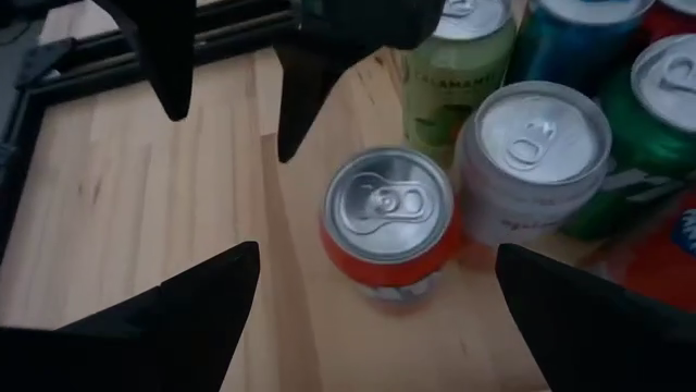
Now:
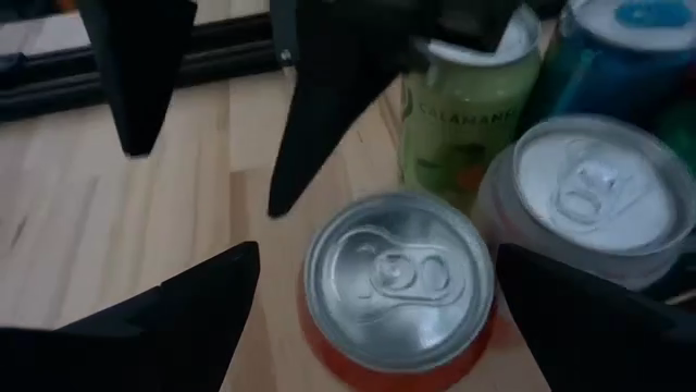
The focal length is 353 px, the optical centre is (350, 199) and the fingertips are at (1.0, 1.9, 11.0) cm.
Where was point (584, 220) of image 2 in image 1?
[528, 161]
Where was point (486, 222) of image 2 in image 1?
[460, 167]
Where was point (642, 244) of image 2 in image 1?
[572, 175]
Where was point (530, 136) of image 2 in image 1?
[492, 100]
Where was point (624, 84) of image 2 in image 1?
[579, 51]
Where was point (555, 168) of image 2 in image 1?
[509, 123]
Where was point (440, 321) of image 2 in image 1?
[418, 231]
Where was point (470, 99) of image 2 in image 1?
[454, 67]
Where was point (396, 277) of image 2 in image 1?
[387, 204]
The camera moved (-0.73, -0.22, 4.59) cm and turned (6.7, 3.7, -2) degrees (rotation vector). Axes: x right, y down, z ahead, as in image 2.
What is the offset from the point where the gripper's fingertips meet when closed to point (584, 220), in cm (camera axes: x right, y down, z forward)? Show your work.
In image 1: (528, 161)
Lens distortion: small
With the camera's turn undone = (528, 161) rotated by (-6.7, -3.7, 2) degrees = (500, 209)
Shift in x = 500 - 584 = -84 px
Pixels from centre = 500 - 350 = 150 px
Depth = (focal length × move right - pixels from centre × move ahead) / shift = (353 × (-0.73) - 150 × 4.59) / (-84) = (-257.69 - 688.5) / (-84) = -946.19 / (-84) = 11.3 cm
Right of the camera = (x - centre x) × depth / focal length = (584 - 350) × 11.3 / 353 = 7.5 cm
Down from the camera = (y - centre y) × depth / focal length = (220 - 199) × 11.3 / 353 = 0.7 cm
Offset = (right, down, depth) - fingertips = (7.5, 0.7, 11.3) - (1.0, 1.9, 11.0) = (6.5, -1.2, 0.3) cm
Between the fingers? no
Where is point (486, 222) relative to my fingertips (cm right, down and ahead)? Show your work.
In image 1: (460, 167)
Lens distortion: small
With the camera's turn undone = (460, 167) rotated by (-6.7, -3.7, 2) degrees = (435, 212)
Shift in x = 435 - 486 = -51 px
Pixels from centre = 435 - 350 = 85 px
Depth = (focal length × move right - pixels from centre × move ahead) / shift = (353 × (-0.73) - 85 × 4.59) / (-51) = (-257.69 - 390.15) / (-51) = -647.84 / (-51) = 12.7 cm
Right of the camera = (x - centre x) × depth / focal length = (486 - 350) × 12.7 / 353 = 4.9 cm
Down from the camera = (y - centre y) × depth / focal length = (222 - 199) × 12.7 / 353 = 0.8 cm
Offset = (right, down, depth) - fingertips = (4.9, 0.8, 12.7) - (1.0, 1.9, 11.0) = (3.9, -1.1, 1.7) cm
Between the fingers? no
